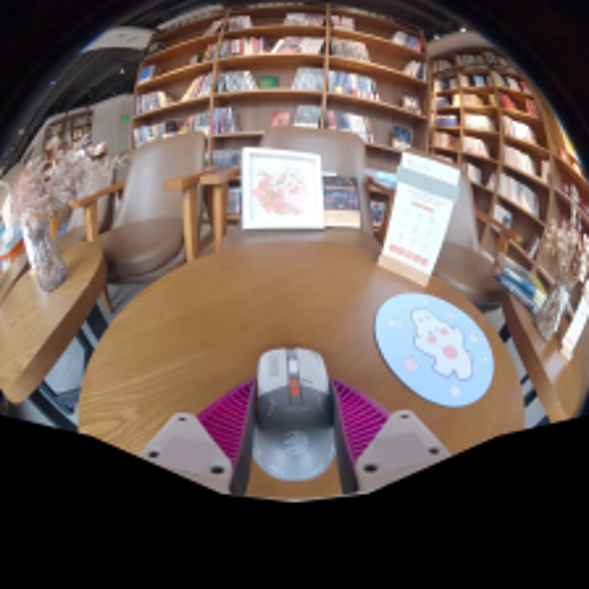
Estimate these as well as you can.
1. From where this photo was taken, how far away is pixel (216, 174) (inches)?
Roughly 24.0in
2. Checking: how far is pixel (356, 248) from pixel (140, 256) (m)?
Roughly 0.610m
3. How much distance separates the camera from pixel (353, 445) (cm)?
Roughly 7.8cm
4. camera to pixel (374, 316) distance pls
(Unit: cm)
Roughly 29.5cm
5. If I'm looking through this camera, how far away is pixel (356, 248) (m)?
Roughly 0.461m
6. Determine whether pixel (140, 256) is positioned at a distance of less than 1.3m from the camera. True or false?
True
